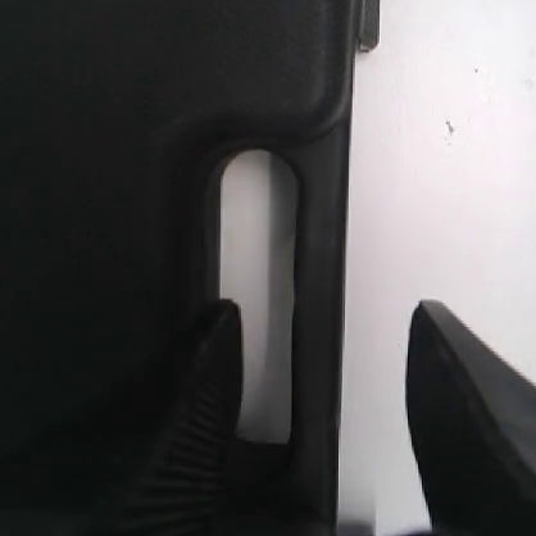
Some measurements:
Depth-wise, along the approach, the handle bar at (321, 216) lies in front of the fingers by 6 cm.
